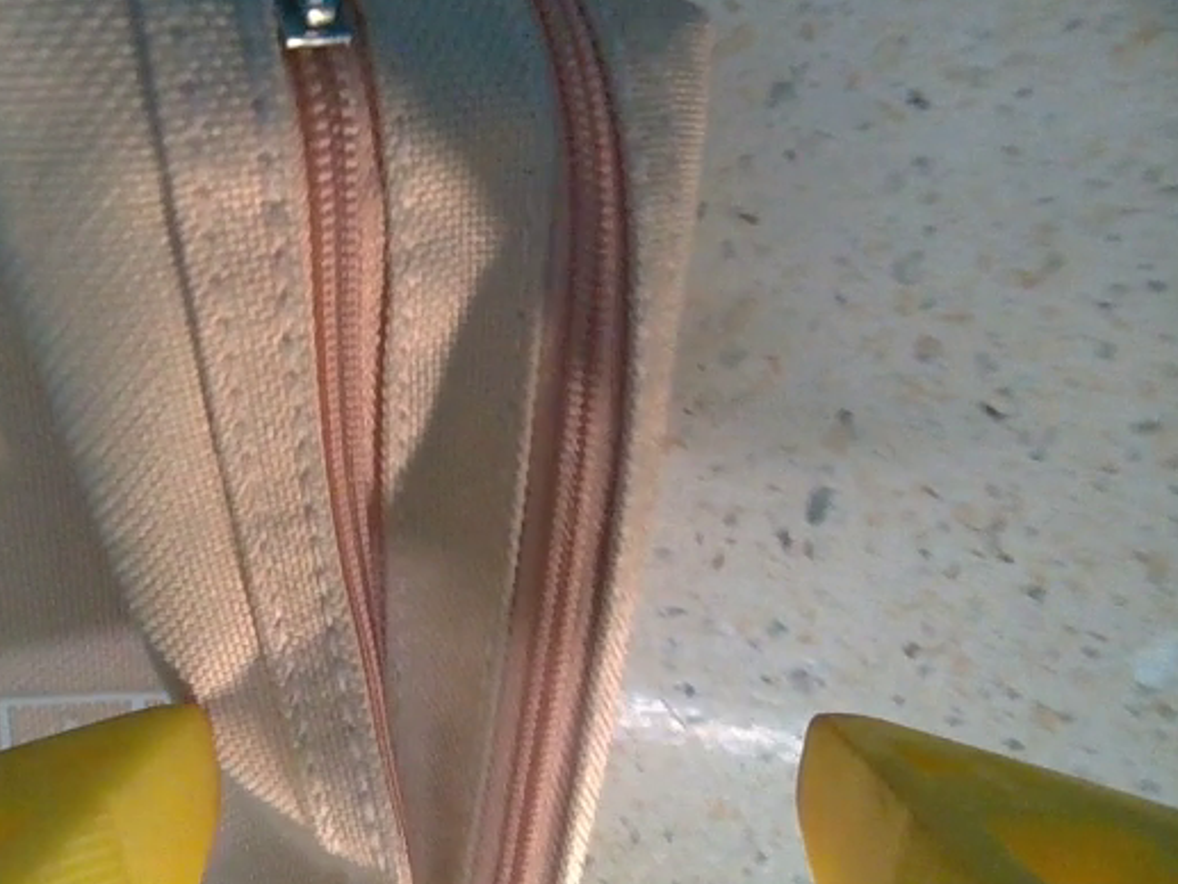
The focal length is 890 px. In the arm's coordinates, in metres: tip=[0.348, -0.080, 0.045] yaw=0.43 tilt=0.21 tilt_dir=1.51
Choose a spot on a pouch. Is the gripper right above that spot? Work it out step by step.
Pouch: pixel (224, 347)
Spot straight below the gripper: (504, 745)
Offset right in the picture ≈ -0.023 m
Offset up in the picture ≈ 0.047 m
Picture right, in the arm's axes = (cos(yaw), sin(yaw)) = (cos(0.43), sin(0.43)) = (0.909, 0.417)
Picture up, in the arm's axes = (-sin(yaw), cos(yaw)) = (-0.417, 0.909)
Move = offset right × picture right + offset up × picture up = -0.023 × (0.909, 0.417) + 0.047 × (-0.417, 0.909) = (-0.041, 0.033) m
New position = tip + move = (0.348, -0.080) + (-0.041, 0.033) = (0.307, -0.047) m
Length of the move = √((-0.041)² + 0.033²) = 0.053 m
Lined up (within 0.02 m)? 0.053 ≥ 0.02, so no
